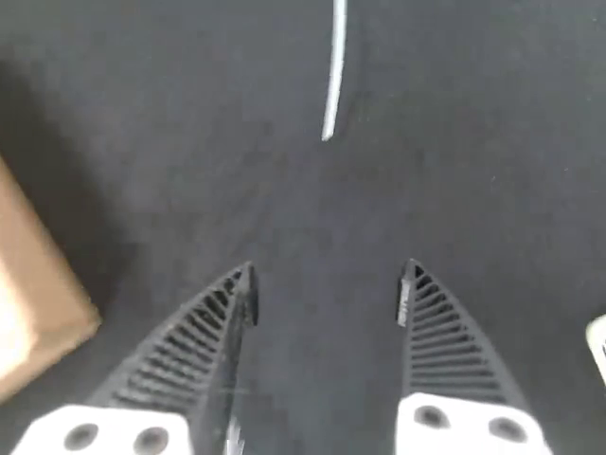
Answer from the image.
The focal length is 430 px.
Estimate depth: the point at [274, 219]. Use inches. Answer in a sentence.
The point at [274, 219] sits about 8.0 inches away.
Distance of the point at [243, 391] from the lens? Use inches. Answer in a sentence.
Its depth is about 7.6 inches.
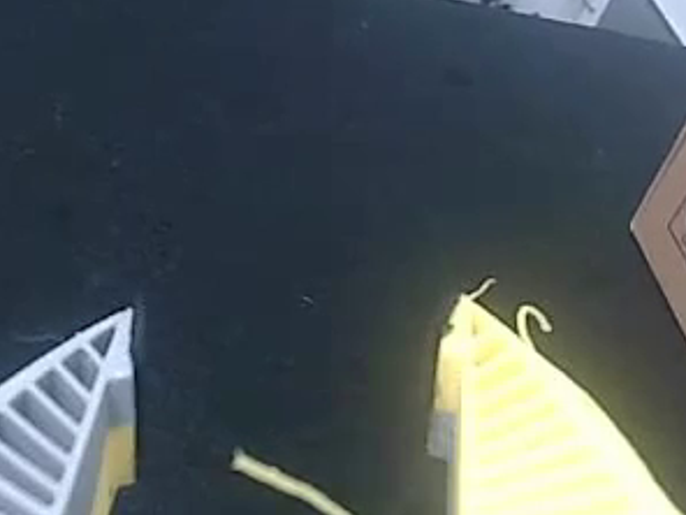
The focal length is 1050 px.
Estimate depth: the point at [478, 196]. Use inches. Answer in a sentence.
The point at [478, 196] sits about 14.3 inches away.
Distance of the point at [174, 131] from the lens? Use inches. Answer in a sentence.
Its depth is about 13.6 inches.
